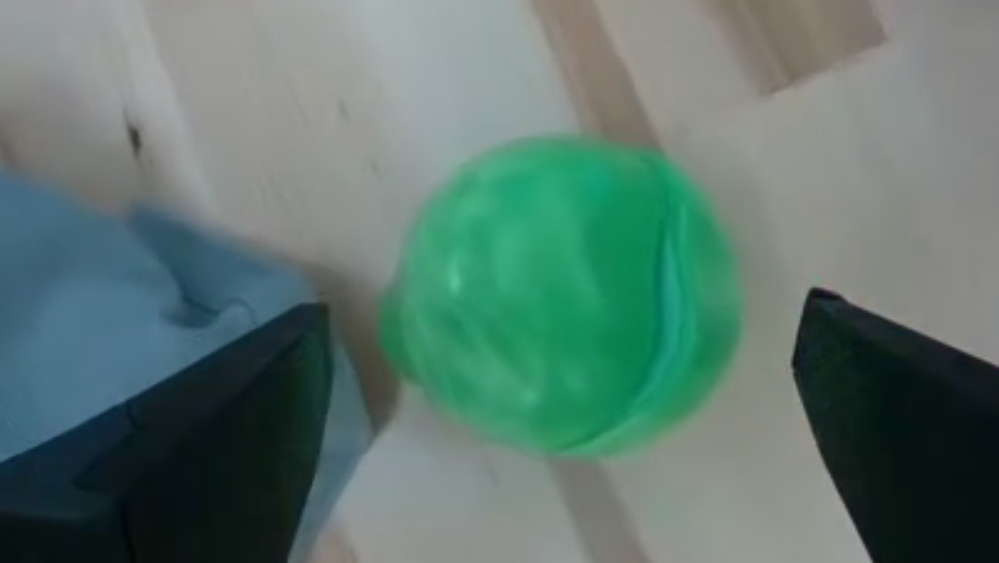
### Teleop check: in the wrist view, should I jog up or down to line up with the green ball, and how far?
up: 5mm

